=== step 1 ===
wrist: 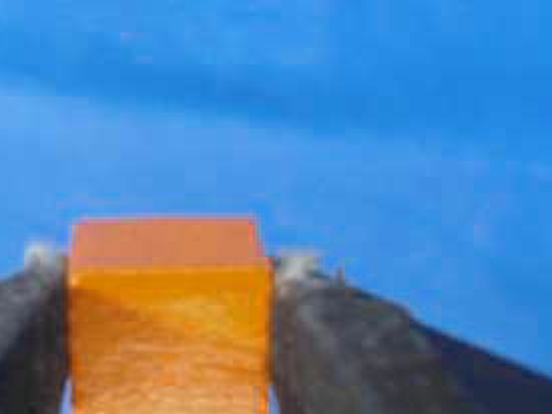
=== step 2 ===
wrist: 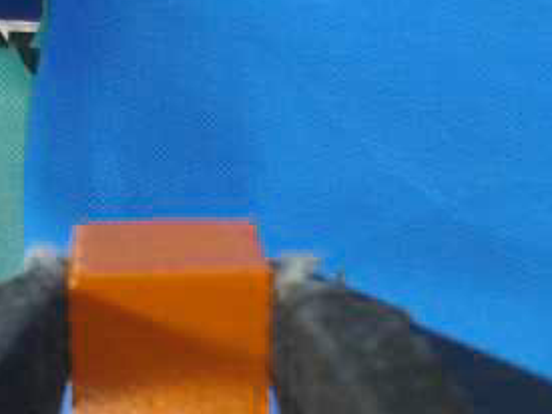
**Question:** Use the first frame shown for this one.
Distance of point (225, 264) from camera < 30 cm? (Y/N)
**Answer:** Y

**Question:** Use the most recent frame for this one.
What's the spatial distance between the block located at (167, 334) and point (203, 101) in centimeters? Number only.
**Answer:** 20.5

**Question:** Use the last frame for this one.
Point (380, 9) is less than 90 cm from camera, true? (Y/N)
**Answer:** Y

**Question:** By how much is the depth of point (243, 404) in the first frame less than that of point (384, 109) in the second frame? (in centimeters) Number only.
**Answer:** 20.1

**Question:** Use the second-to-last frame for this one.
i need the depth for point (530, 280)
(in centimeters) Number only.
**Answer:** 36.6

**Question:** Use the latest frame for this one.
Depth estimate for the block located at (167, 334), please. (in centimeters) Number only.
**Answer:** 15.4

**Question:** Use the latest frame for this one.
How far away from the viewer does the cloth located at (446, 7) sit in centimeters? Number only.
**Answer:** 35.4

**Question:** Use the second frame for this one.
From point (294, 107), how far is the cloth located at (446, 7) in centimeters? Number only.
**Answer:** 4.8

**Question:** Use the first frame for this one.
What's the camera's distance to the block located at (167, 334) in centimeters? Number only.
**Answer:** 15.5

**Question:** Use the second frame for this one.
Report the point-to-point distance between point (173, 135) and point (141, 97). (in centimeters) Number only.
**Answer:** 1.4

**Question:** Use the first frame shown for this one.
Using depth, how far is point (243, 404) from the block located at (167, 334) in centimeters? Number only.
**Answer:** 1.3

